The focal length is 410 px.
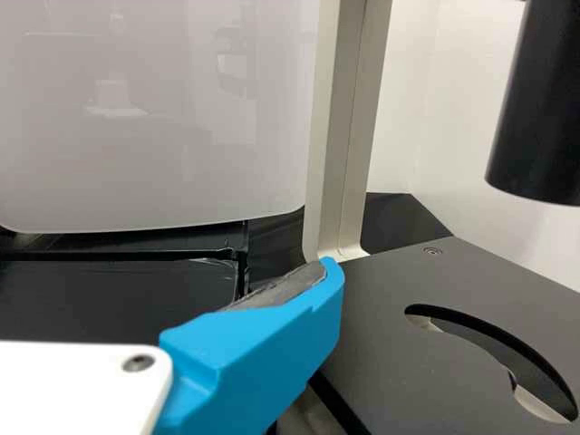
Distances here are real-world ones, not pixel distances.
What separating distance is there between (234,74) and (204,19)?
47 mm

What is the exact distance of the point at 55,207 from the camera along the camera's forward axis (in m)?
0.377

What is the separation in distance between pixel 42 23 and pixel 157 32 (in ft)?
0.276

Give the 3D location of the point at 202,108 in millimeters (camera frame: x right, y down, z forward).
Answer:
(-77, -95, 360)

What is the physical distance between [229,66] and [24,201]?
221 millimetres

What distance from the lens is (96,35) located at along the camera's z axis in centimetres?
32.1

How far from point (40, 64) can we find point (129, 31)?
0.074 metres

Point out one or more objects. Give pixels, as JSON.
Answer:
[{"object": "black microscope stage", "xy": [452, 334]}]

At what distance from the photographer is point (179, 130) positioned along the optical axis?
1.199ft

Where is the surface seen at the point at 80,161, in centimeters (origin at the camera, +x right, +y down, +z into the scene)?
(-18.4, -4.9, 36.2)

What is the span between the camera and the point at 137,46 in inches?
12.96

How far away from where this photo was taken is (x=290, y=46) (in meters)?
0.351

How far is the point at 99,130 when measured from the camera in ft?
1.158

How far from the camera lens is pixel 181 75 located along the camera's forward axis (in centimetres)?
34.5

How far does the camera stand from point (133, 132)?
35.9 centimetres
